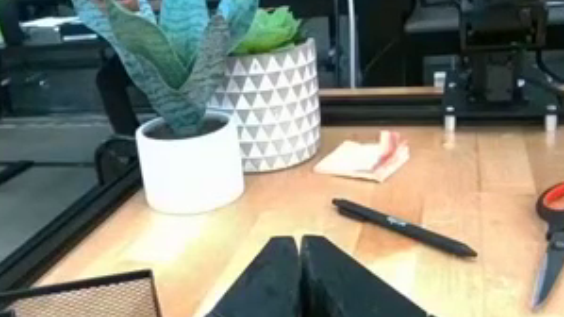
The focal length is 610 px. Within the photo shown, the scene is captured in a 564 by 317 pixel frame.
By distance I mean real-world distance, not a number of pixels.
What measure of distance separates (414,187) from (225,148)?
183 mm

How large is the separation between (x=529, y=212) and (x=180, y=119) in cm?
32.2

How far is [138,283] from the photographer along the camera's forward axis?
1.240ft

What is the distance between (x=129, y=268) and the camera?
490 mm

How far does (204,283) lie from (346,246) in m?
0.119

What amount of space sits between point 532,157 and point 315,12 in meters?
0.552

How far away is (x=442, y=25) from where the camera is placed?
3.447 ft

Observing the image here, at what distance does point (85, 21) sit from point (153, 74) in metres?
0.095

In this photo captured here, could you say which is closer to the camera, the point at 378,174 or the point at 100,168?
the point at 378,174

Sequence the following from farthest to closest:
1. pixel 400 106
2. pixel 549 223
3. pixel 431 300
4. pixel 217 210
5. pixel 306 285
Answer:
pixel 400 106
pixel 217 210
pixel 549 223
pixel 431 300
pixel 306 285

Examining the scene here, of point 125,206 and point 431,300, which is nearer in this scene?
point 431,300

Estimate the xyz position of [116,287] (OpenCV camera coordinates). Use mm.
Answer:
(-105, 81, 377)

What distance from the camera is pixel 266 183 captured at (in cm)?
63.2

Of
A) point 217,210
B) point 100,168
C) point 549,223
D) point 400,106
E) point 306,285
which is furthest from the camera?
point 400,106

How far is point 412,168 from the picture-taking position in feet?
2.090

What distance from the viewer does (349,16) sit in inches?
41.57

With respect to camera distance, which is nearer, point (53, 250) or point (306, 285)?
point (306, 285)

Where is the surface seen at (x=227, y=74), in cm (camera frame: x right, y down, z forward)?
(-5.7, -8.5, 62.1)

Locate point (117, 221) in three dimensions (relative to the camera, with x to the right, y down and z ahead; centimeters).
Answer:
(-15.8, 6.1, 57.7)

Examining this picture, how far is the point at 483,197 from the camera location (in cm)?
56.1

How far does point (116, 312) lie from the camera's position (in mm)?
382

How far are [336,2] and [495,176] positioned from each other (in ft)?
1.835

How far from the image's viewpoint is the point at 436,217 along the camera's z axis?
52.9 centimetres
